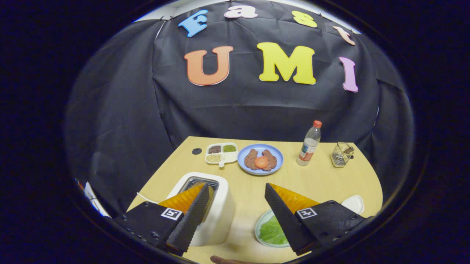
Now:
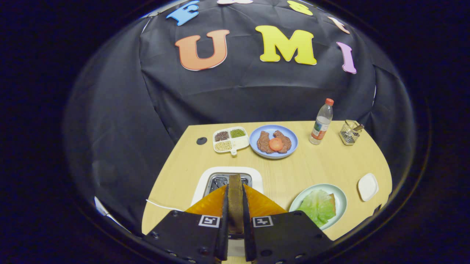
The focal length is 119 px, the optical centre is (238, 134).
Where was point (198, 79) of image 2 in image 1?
[201, 94]
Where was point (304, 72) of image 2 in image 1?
[302, 92]
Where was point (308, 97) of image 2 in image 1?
[305, 118]
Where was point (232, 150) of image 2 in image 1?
[220, 162]
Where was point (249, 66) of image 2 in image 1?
[249, 84]
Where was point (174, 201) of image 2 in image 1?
[159, 197]
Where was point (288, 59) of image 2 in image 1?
[286, 79]
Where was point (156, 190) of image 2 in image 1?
[147, 187]
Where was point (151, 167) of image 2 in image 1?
[148, 168]
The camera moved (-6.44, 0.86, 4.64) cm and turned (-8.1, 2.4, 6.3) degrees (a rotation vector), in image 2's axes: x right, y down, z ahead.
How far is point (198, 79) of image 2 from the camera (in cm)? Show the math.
Same point in image 1: (201, 94)
Lens distortion: too large to triangulate
Depth ≈ 59.0 cm
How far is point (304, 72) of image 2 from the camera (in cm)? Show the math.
Same point in image 1: (302, 92)
Lens distortion: too large to triangulate
Depth ≈ 52.5 cm
